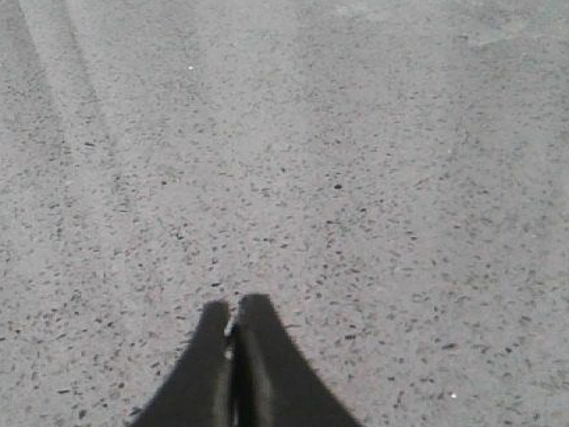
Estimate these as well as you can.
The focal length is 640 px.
[request] what depth is the spot at (388, 225) at
A: 11.4 cm
B: 24.4 cm
[reply] B
[request] How far does the camera sit from the spot at (205, 280)?
A: 47.8 cm
B: 22.4 cm
[reply] B
[request] Checking: how far is the spot at (337, 89) from my camera right now?
A: 3.6 cm
B: 16.2 cm
C: 7.6 cm
D: 34.2 cm
[reply] D
[request] which is deeper the spot at (205, 97) or the spot at (464, 398)
A: the spot at (205, 97)
B: the spot at (464, 398)
[reply] A
[request] Tell me if the spot at (565, 29) is nearer to the camera than 50 cm.
A: No
B: Yes
[reply] B
[request] Quick one: depth of the spot at (54, 43)?
A: 26.0 cm
B: 42.9 cm
[reply] B
[request] Could you tell me how far apart the spot at (54, 43) and the spot at (388, 225) really are?
A: 16.8 cm
B: 29.5 cm
[reply] B
